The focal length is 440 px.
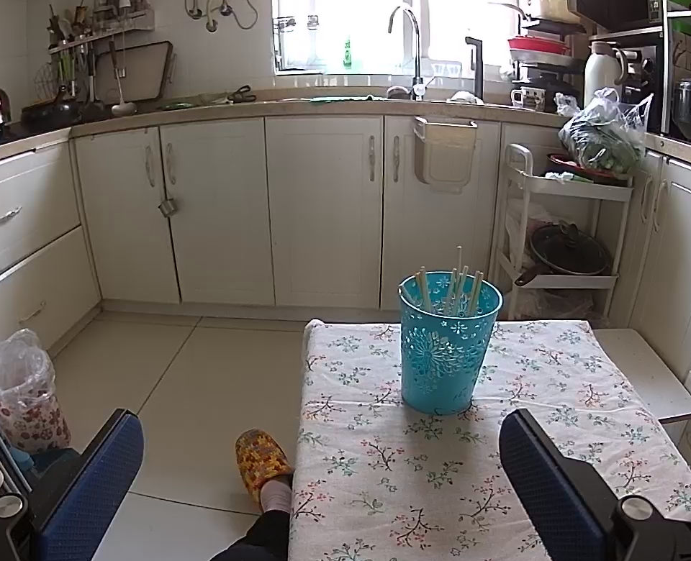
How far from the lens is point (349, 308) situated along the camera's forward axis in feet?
5.100

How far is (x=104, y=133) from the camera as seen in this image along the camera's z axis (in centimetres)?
131.7

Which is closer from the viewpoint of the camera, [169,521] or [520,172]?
[169,521]

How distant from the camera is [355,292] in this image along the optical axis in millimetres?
1524

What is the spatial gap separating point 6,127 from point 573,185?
1842 mm

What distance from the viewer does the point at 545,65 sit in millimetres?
1367

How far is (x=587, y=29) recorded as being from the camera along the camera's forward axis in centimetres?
132.4

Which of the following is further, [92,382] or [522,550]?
[92,382]

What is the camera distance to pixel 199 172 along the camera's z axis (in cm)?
137.2

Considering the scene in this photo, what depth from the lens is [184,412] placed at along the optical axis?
1146mm

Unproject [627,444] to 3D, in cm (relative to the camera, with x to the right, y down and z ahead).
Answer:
(37.8, 21.3, 47.3)

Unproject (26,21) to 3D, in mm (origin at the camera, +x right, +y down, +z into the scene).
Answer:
(-1484, -1249, 1421)

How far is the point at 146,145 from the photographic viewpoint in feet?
4.377

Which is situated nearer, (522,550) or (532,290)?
(522,550)

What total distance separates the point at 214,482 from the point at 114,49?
180.4cm

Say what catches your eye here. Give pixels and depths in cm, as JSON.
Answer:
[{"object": "white rolling cart", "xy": [582, 281], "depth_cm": 117.2}, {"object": "floral cloth", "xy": [452, 505], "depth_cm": 42.3}, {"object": "teal perforated utensil holder", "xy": [448, 343], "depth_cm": 50.5}]

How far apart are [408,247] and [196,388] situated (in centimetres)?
80.1

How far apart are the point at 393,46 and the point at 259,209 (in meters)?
0.947
